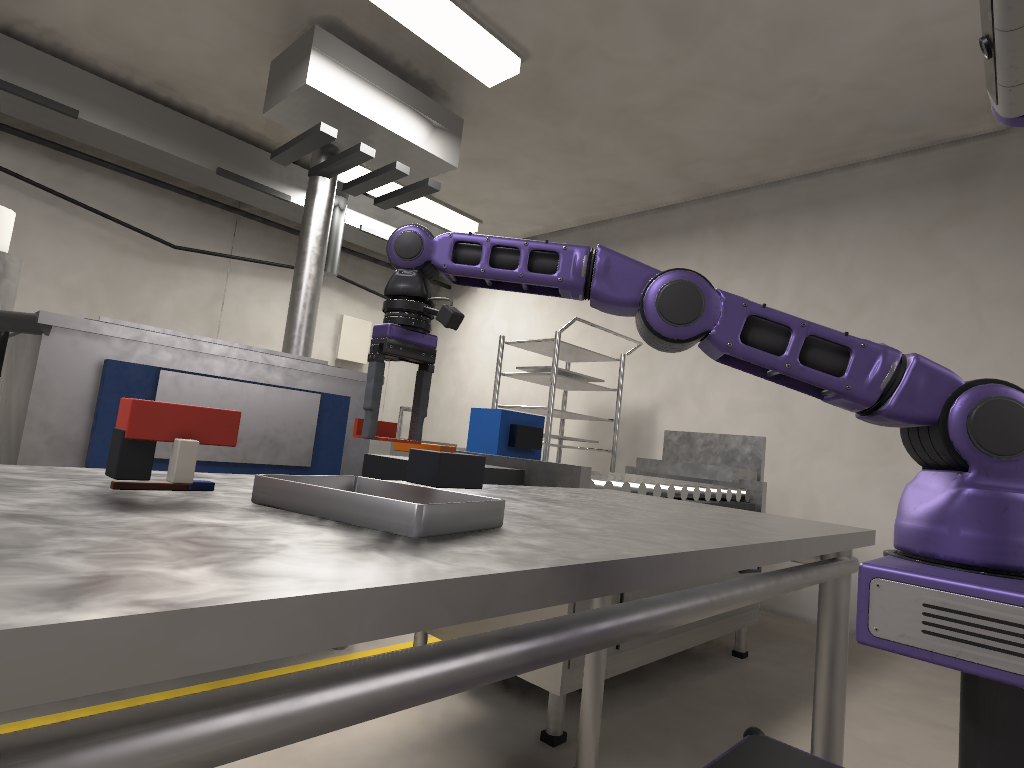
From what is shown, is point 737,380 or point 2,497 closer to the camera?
point 2,497

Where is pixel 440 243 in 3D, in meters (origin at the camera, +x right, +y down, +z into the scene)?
(-0.093, -0.183, 0.762)

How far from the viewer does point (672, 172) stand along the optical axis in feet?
15.213

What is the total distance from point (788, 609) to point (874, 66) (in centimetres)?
342.4

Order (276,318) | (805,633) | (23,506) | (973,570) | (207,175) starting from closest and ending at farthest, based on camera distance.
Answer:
(23,506)
(973,570)
(805,633)
(207,175)
(276,318)

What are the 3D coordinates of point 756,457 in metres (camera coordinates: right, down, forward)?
(1.438, 0.432, 3.440)

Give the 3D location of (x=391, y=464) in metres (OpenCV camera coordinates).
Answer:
(-0.400, 0.267, 1.941)

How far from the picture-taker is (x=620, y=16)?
3.064 meters

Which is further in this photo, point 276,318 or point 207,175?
point 276,318

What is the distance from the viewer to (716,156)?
4329 mm

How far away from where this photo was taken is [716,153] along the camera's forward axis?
14.068 feet

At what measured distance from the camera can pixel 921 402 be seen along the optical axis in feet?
2.145

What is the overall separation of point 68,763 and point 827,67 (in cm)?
408.4

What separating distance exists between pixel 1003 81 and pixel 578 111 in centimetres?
365.8

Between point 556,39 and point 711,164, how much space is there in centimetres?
174.2

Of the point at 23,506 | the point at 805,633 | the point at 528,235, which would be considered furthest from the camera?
the point at 528,235

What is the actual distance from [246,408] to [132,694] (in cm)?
101.8

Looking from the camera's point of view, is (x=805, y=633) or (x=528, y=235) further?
(x=528, y=235)

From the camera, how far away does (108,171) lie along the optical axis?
4841 mm

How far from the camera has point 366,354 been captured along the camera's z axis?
6.526 meters

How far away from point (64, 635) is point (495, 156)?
4830 mm

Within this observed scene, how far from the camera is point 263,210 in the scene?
5774 mm

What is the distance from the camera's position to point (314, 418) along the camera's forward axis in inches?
94.98
